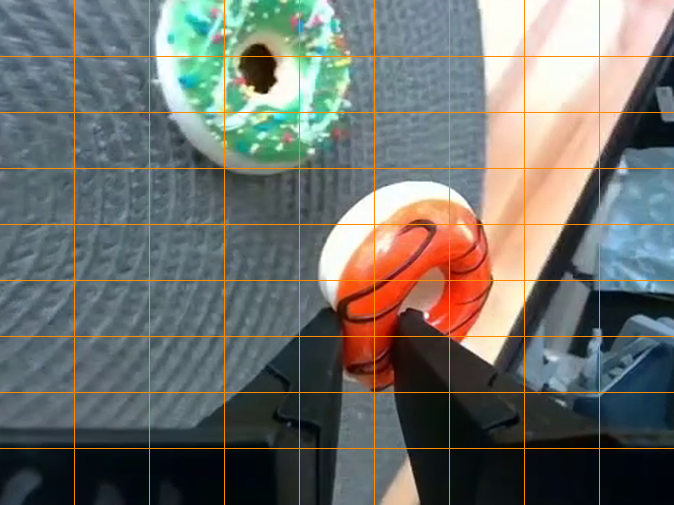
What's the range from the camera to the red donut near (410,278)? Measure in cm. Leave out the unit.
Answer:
10.6
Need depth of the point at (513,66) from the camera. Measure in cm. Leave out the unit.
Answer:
20.1
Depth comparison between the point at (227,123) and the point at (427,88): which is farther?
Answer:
point at (427,88)
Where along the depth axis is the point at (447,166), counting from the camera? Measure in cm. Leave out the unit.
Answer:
18.1
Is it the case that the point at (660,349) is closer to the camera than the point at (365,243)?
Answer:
no
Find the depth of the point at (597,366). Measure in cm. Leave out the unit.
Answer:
136.3
